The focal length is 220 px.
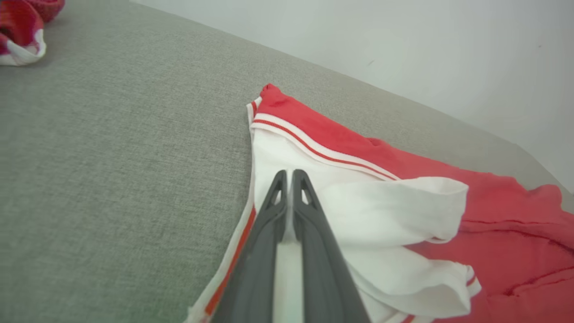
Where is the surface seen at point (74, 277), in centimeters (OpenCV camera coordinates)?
(-9.6, 4.8, 9.3)

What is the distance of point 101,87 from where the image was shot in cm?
15.6

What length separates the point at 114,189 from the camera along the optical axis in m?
0.118

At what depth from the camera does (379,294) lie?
119 mm

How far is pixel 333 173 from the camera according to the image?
0.159m

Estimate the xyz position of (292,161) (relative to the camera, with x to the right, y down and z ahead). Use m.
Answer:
(0.004, -0.007, 0.154)

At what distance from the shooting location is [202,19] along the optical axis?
444 millimetres

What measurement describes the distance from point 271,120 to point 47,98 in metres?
0.152

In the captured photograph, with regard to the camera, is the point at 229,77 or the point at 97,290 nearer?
the point at 97,290

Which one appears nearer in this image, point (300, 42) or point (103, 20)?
point (103, 20)

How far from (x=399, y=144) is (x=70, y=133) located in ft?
0.943

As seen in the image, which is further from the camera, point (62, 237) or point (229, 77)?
point (229, 77)

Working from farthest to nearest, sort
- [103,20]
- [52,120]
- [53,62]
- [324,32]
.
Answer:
[324,32]
[103,20]
[53,62]
[52,120]

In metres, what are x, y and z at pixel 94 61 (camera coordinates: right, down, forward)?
(-0.159, -0.091, 0.172)

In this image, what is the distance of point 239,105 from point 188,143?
0.211 feet

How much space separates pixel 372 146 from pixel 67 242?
0.215 m

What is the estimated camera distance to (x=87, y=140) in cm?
12.8

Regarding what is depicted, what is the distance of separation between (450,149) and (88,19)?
18.20 inches

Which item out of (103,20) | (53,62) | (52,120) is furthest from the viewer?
(103,20)

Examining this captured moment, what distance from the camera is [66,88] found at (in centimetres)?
14.5

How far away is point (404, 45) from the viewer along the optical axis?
0.490m

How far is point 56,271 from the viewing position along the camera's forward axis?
0.300ft
